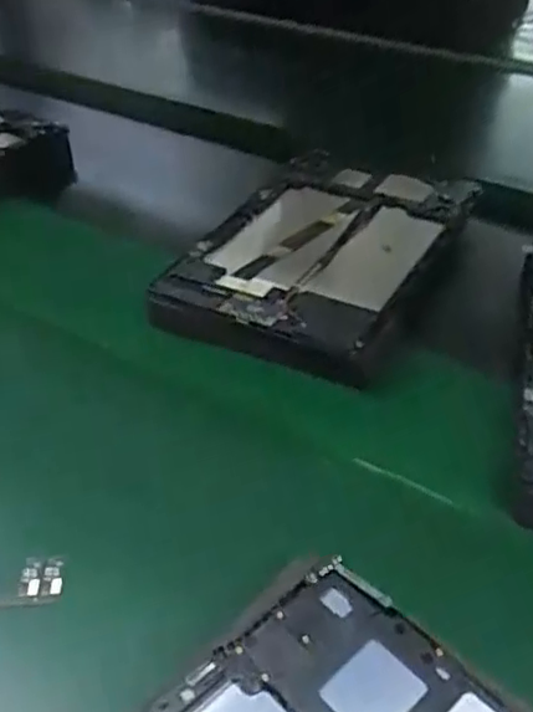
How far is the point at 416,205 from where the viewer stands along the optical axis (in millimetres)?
570

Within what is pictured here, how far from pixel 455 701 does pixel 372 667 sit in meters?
0.03

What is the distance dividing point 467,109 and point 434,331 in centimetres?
67.8

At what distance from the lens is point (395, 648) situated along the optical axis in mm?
289

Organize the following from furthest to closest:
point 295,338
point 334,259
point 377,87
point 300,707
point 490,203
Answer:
point 377,87, point 490,203, point 334,259, point 295,338, point 300,707

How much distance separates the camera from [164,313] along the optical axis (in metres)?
0.48

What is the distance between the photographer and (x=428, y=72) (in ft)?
3.37

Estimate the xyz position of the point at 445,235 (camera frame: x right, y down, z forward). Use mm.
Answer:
(125, -84, 530)

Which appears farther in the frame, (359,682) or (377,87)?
(377,87)

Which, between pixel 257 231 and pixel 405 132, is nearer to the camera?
pixel 257 231

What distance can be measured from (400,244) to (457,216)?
0.174 feet

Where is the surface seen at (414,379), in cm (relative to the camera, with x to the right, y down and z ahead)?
(9.0, 1.4, 46.1)

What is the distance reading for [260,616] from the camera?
0.30 metres

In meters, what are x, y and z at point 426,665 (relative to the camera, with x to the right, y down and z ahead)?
(0.060, 0.116, 0.282)

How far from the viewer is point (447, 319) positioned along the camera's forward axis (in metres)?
0.48

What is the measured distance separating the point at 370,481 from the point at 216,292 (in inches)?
5.94

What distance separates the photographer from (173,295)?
1.552ft

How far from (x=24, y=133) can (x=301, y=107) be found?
0.45 metres

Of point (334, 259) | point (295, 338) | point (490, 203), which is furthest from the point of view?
point (490, 203)

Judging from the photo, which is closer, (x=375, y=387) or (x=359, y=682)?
(x=359, y=682)

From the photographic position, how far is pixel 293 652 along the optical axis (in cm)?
28.8

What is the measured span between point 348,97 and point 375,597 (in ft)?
2.77

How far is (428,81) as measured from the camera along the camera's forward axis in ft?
3.37
